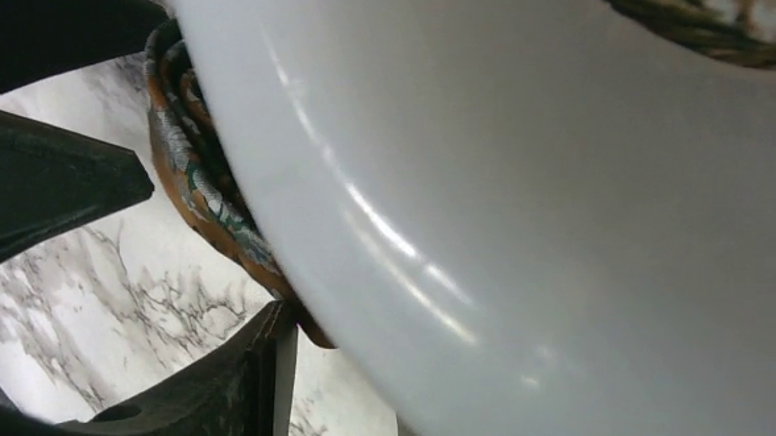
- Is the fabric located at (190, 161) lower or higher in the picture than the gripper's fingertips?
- higher
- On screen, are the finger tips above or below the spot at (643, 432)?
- above
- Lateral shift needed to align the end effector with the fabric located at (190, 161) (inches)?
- left by 1.4 in
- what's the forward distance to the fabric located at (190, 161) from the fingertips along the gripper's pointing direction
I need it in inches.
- 0.7 in
